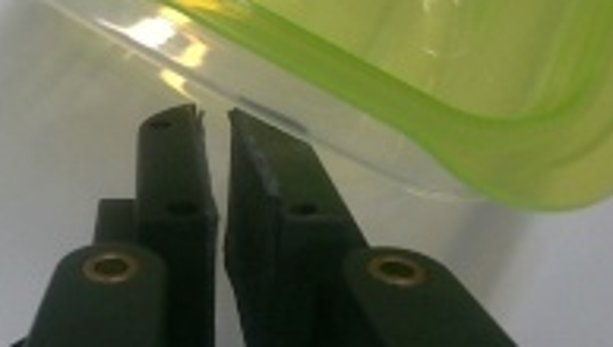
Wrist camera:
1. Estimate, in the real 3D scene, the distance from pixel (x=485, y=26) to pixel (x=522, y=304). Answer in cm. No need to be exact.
Approximately 6 centimetres.
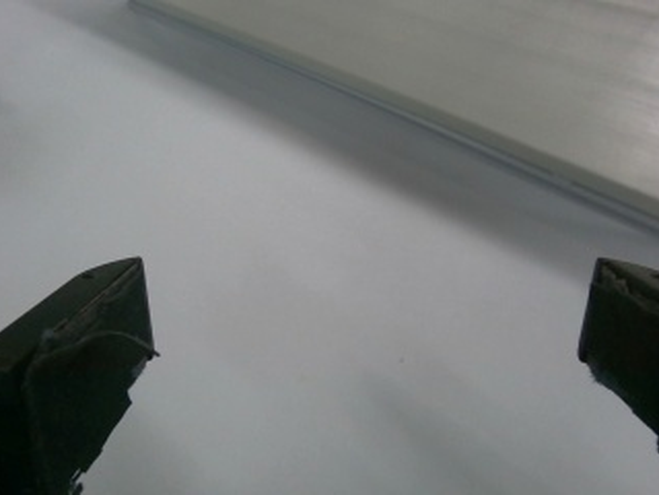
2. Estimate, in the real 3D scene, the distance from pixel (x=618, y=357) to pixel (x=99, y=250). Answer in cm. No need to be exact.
Approximately 21 centimetres.
